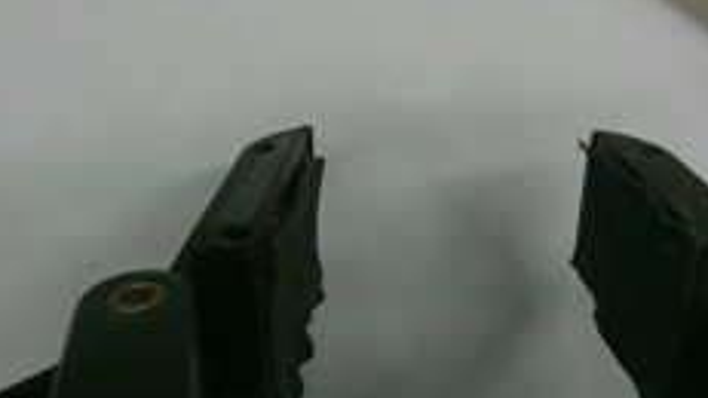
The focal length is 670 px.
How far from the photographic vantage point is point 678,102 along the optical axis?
158 millimetres

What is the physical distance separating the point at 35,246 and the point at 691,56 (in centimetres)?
15.8

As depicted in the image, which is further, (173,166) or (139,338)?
(173,166)

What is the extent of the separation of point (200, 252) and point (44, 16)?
110mm

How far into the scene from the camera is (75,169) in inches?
5.55

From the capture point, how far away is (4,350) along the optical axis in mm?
125

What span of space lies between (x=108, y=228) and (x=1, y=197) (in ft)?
0.08

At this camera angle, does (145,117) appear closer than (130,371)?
No

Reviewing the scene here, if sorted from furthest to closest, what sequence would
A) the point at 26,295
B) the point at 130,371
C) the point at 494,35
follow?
the point at 494,35 > the point at 26,295 > the point at 130,371

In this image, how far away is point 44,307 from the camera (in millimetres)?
129

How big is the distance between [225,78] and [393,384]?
77 mm

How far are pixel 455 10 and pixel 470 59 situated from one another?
0.052 feet

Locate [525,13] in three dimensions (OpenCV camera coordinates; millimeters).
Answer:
(44, -48, 167)

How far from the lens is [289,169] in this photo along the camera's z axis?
93 millimetres

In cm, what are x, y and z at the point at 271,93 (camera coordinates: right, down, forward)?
(-1.9, -2.4, 15.2)

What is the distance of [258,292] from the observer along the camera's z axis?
7.6 cm

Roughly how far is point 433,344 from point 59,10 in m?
0.12

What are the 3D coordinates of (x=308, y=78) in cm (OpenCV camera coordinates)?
(-1.1, -2.8, 15.5)

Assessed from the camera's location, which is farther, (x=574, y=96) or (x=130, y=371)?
(x=574, y=96)

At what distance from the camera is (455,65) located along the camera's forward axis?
159 mm

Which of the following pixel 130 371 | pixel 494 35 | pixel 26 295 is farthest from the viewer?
pixel 494 35

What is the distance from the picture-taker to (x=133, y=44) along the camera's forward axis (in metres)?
0.16

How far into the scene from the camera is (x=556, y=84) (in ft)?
0.52
